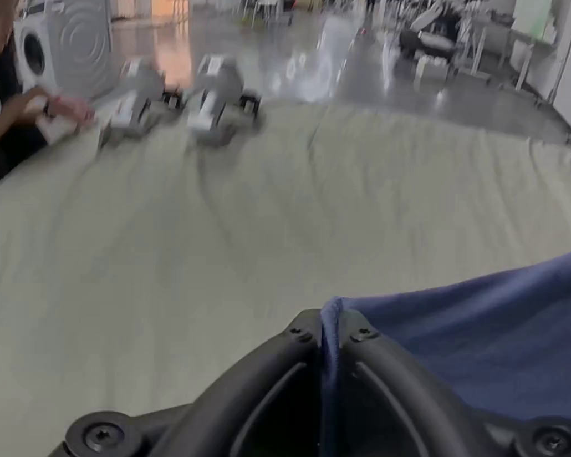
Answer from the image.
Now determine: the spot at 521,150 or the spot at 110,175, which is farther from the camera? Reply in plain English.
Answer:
Looks like the spot at 521,150.
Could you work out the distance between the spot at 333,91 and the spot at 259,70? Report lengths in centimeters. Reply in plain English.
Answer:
Somewhere around 87cm.
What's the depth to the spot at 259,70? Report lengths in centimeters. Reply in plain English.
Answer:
The spot at 259,70 sits about 281cm away.
